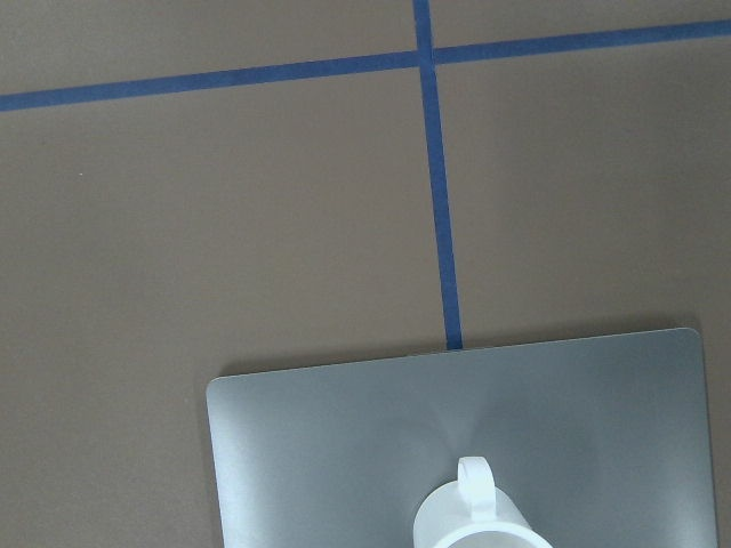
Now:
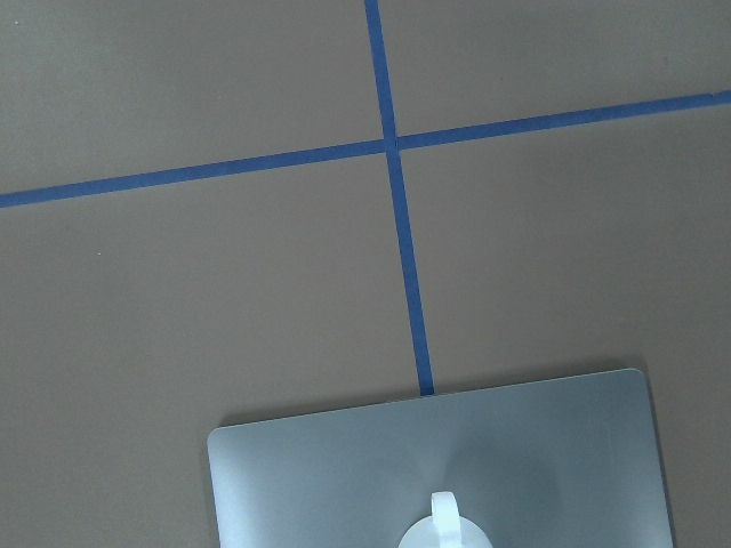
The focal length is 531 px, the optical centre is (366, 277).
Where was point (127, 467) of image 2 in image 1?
[114, 418]
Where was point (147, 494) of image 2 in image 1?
[137, 449]
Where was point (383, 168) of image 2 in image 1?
[415, 85]
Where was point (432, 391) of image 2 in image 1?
[460, 345]
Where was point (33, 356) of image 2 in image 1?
[5, 291]
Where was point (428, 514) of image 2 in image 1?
[453, 479]
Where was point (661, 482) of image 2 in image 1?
[709, 452]
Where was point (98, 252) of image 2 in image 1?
[80, 173]
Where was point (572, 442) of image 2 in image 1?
[614, 406]
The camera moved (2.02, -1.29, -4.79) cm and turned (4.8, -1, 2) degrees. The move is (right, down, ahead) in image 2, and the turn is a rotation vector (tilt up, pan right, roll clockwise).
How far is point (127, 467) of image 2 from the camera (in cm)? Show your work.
Match in image 1: (114, 418)
Lens distortion: small
Corrected for the turn = (114, 418) rotated by (-4.8, 1, -2) degrees = (125, 474)
Shift in y = 474 − 467 = 7 px, too small to triangulate
Estimated depth ≈ 37.9 cm
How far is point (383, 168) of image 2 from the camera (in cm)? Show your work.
Match in image 1: (415, 85)
Lens distortion: small
Corrected for the turn = (415, 85) rotated by (-4.8, 1, -2) degrees = (417, 132)
Shift in y = 132 − 168 = -36 px
Pixels from centre = 132 − 277 = -145 px
Depth = (focal length × move down − pixels from centre × move ahead) ÷ shift = (531 × (-1.29) − (-145) × (-4.79)) ÷ (-36) = (-684.99 − 694.55) ÷ (-36) = -1379.54 ÷ (-36) = 38.3 cm
